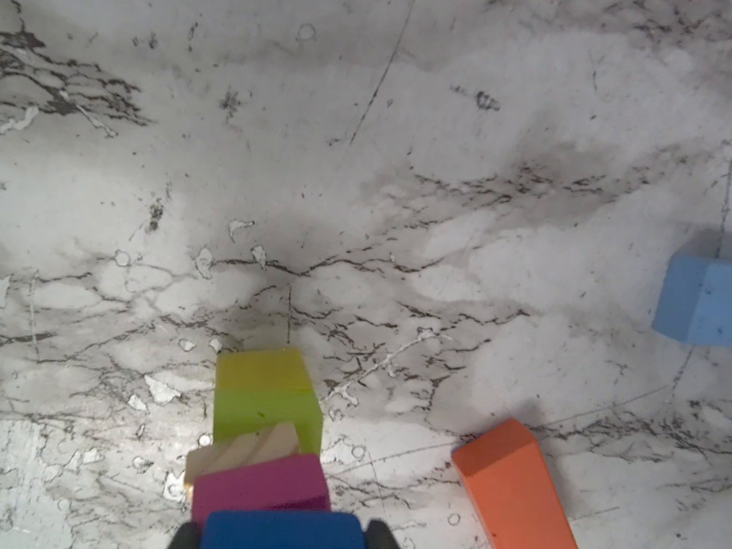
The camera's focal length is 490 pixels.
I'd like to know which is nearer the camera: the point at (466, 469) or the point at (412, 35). the point at (412, 35)
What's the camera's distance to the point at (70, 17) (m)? 0.128 meters
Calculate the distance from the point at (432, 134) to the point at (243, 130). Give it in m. 0.063 meters
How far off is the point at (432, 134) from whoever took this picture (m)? 0.170 meters
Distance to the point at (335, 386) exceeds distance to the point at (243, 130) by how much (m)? 0.031 meters
